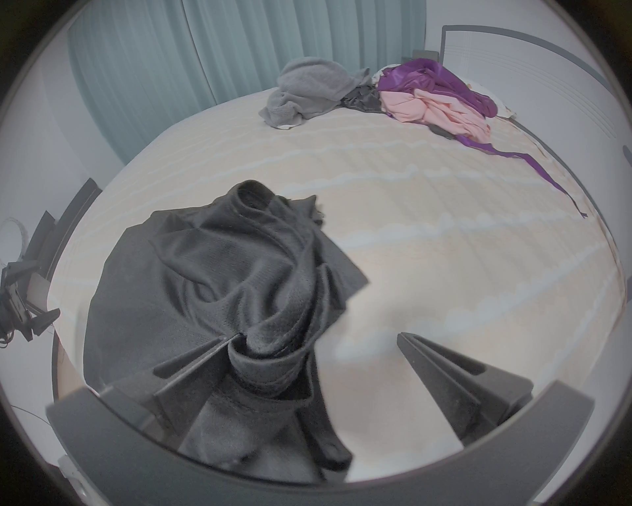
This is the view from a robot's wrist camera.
Depth check: which is nearer the camera, the spot at pixel <407, 178> or the spot at pixel <198, 236>?
spot at pixel <198, 236>
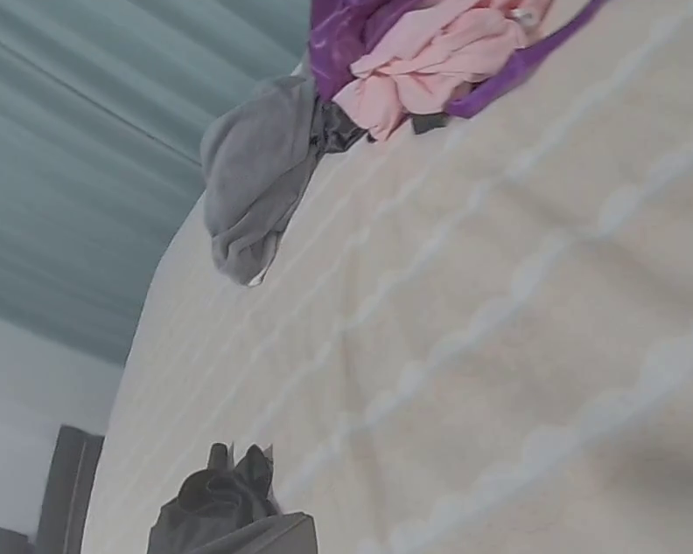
Depth check: which is nearer the camera, the spot at pixel <227, 245> or the spot at pixel <388, 308>?
spot at pixel <388, 308>
